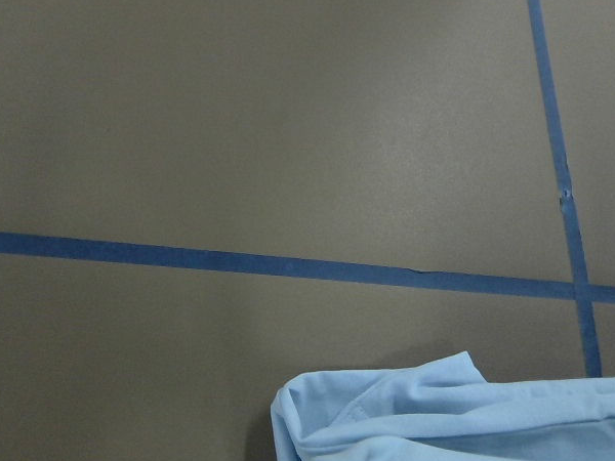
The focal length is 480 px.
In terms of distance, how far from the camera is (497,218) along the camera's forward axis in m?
0.269

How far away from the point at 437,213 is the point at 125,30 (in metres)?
0.204

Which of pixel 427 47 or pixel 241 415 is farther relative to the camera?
pixel 427 47

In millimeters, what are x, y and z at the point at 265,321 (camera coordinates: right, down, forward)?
(-20, 44, 229)

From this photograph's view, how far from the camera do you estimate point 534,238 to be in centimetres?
26.9

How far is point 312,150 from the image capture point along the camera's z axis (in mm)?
266

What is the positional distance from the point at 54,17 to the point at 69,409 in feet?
0.688

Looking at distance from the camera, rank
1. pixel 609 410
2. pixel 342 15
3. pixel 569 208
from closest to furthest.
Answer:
pixel 609 410 → pixel 569 208 → pixel 342 15

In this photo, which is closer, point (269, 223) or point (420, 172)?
point (269, 223)

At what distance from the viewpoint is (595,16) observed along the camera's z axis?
13.44 inches

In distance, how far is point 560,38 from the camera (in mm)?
329

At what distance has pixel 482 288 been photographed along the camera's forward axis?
25.3cm

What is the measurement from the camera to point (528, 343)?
247 millimetres

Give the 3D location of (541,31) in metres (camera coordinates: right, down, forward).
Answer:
(0.161, -0.138, 0.327)

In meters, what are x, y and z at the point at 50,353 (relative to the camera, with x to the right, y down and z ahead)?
(-0.112, 0.054, 0.210)

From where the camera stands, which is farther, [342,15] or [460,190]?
[342,15]

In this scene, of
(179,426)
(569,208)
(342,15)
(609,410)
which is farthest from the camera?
(342,15)

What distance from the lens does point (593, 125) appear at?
30.6 centimetres

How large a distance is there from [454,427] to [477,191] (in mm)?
130

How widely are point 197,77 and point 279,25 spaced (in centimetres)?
6.3

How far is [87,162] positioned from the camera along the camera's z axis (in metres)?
0.243

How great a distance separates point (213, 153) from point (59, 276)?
3.76 inches

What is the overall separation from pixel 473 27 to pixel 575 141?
10.1cm
